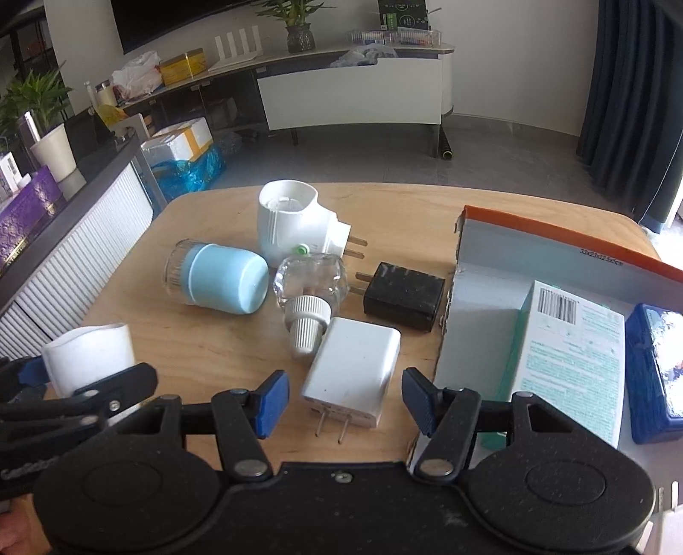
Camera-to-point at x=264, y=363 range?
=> 18.9 centimeters
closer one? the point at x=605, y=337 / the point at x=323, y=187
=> the point at x=605, y=337
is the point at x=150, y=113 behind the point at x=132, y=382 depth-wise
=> yes
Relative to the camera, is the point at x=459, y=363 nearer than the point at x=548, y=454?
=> no
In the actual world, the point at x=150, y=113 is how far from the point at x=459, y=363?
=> 152.0 centimeters
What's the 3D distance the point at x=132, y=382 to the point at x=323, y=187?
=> 25.2 centimeters
